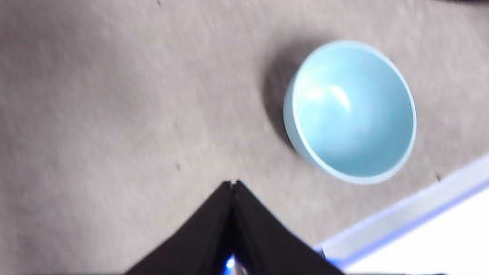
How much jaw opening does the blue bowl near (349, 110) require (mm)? 118 mm.
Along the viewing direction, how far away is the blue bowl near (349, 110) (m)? 0.40 m.
